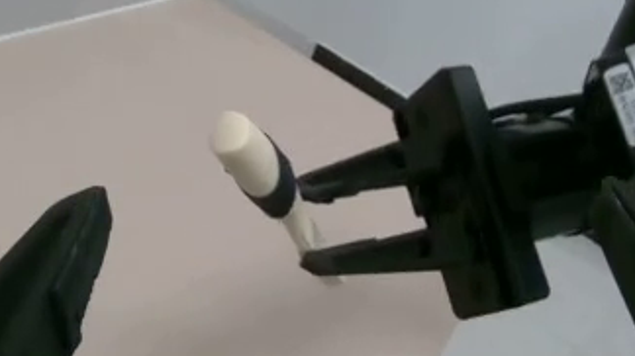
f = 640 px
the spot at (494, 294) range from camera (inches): 11.2
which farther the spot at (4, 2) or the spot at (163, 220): spot at (4, 2)
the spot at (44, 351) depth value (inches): 3.9
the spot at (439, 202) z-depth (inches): 12.0
